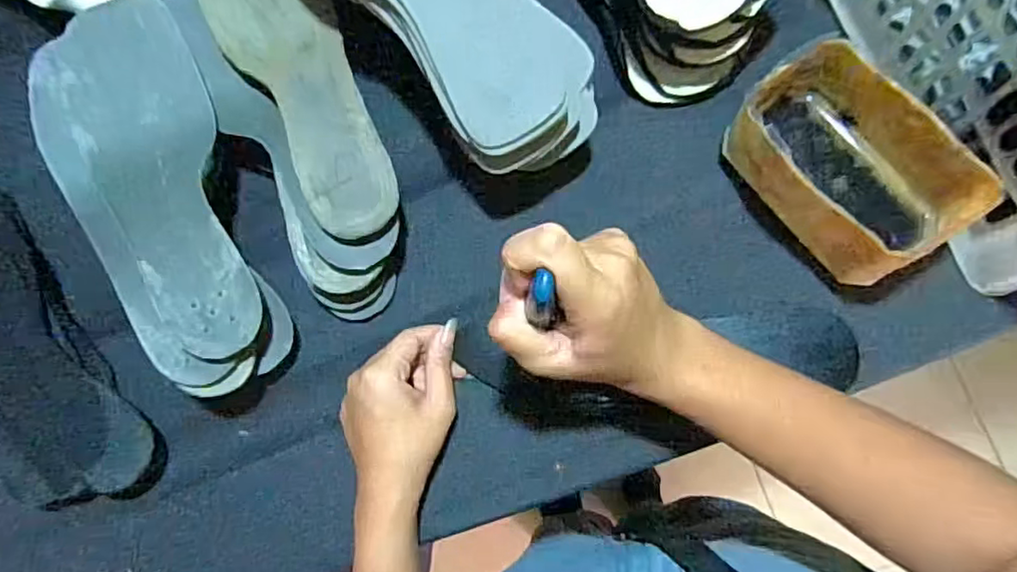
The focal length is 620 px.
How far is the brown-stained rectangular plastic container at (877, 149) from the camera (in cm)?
35.5
